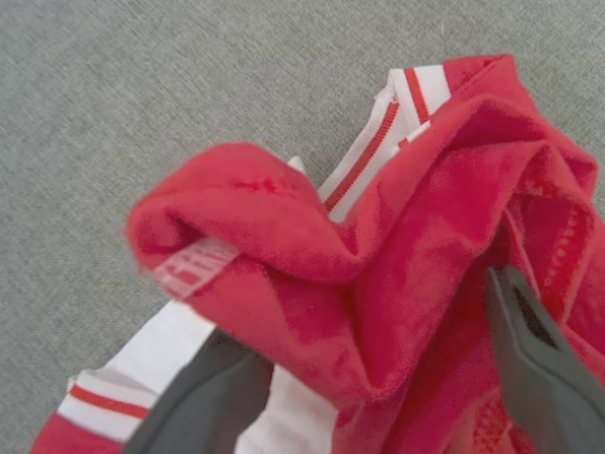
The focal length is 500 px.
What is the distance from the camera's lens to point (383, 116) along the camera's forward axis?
0.16 metres

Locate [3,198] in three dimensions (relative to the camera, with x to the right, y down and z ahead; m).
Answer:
(-0.101, -0.010, 0.185)

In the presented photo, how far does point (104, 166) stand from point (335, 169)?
0.08 m

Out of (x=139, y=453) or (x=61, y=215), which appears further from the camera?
(x=61, y=215)

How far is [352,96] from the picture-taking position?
0.17 metres

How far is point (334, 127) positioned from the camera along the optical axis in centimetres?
16.8

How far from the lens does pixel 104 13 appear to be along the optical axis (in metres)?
0.18

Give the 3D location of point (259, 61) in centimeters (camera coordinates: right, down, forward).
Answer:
(-1.5, -5.8, 17.4)

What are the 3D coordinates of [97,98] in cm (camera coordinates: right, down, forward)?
(-7.0, -4.5, 18.0)

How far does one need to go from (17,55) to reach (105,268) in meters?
0.08

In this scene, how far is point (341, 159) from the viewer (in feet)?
0.55

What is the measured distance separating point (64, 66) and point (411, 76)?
0.12m

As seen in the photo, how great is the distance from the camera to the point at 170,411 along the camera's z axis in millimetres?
73

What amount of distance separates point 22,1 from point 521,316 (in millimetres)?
200

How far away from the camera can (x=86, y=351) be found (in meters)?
0.18

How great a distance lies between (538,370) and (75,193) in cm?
15.6

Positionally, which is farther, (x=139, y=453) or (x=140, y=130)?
(x=140, y=130)

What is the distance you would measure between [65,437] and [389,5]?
176mm

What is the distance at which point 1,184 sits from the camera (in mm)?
185

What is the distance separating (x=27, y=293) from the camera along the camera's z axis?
182 millimetres
